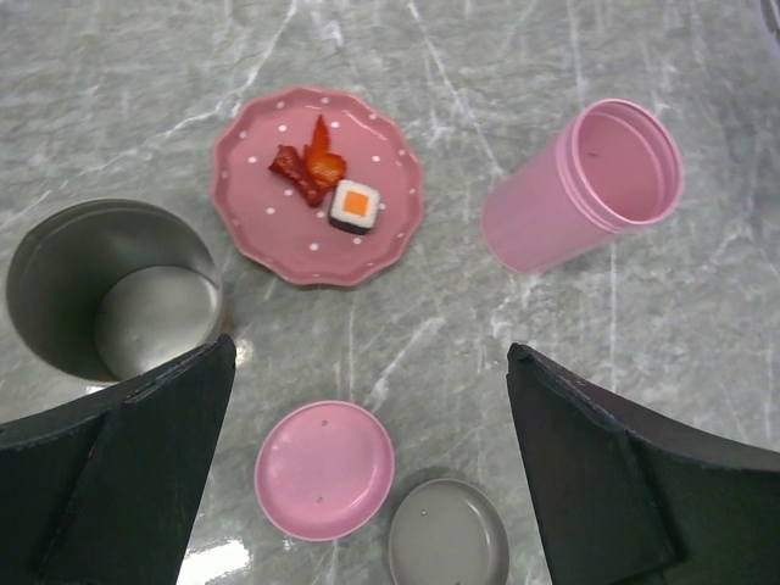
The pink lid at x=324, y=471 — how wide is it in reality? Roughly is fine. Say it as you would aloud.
Eleven centimetres.
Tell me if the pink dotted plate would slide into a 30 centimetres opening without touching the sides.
Yes.
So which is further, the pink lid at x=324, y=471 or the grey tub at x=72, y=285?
The pink lid.
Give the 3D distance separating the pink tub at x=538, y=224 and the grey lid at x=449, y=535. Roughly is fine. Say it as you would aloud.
Twenty-nine centimetres.
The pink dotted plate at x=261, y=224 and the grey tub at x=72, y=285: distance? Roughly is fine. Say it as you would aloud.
Sixteen centimetres.
